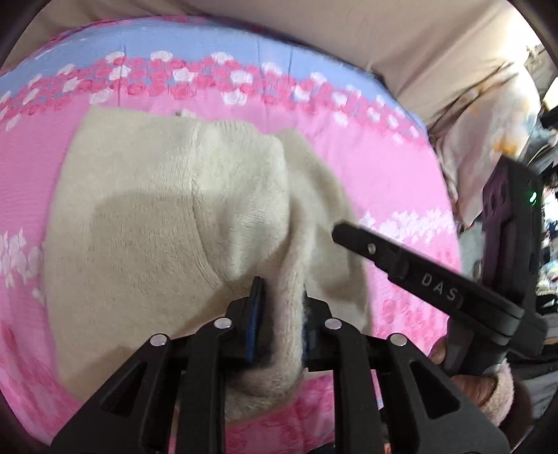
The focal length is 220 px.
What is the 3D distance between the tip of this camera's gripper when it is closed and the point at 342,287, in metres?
0.068

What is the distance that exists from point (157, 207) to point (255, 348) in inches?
3.97

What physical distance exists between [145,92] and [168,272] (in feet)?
0.781

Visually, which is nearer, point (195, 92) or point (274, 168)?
point (274, 168)

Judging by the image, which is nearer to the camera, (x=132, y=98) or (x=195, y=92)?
(x=132, y=98)

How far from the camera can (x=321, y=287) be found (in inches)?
6.40

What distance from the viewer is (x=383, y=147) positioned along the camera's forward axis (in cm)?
37.4

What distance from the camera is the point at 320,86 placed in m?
0.350

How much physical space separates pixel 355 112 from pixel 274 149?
318mm

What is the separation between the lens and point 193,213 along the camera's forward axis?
4.87 inches

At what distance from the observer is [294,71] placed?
12.99 inches

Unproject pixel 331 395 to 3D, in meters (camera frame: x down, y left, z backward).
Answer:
(0.193, -0.062, -0.186)

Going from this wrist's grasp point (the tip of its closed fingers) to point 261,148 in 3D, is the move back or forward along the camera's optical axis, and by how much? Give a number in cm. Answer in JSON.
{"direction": "forward", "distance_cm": 2.5}

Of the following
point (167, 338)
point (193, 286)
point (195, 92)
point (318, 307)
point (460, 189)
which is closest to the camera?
point (167, 338)

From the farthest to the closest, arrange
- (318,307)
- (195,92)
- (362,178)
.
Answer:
(362,178) → (195,92) → (318,307)

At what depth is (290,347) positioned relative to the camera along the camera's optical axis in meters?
0.070

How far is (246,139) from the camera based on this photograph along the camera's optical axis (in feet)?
0.509

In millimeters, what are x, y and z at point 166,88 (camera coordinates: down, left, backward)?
(-183, 147, -212)

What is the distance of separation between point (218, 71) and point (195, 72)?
0.036 metres

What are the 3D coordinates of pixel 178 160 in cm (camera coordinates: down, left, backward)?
(-4.5, 6.7, -13.0)

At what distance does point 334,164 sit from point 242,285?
0.227 meters

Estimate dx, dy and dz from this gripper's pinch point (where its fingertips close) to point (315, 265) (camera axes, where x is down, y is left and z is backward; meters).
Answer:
(-0.004, -0.031, -0.040)

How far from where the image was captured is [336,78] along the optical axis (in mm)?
380

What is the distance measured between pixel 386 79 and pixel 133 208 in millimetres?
644

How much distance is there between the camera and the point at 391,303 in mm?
263

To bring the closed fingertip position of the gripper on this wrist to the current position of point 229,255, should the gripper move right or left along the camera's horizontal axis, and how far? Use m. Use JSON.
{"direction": "left", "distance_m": 0.028}

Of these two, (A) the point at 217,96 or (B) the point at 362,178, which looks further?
(B) the point at 362,178
